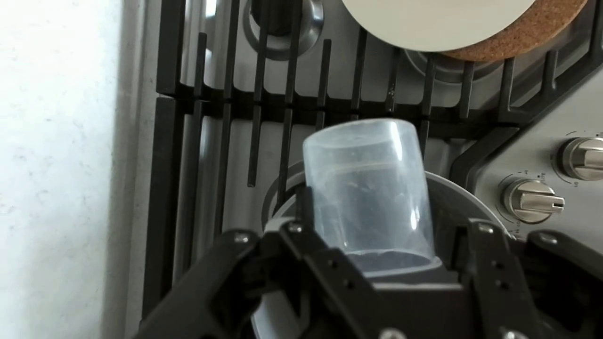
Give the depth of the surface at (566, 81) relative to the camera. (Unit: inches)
12.6 inches
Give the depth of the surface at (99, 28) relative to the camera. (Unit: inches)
14.8 inches
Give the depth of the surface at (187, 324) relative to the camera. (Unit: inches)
3.2 inches
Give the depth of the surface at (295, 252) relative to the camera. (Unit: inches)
4.2 inches
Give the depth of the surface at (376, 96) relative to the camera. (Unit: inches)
15.1 inches
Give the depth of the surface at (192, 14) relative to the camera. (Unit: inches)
15.5 inches
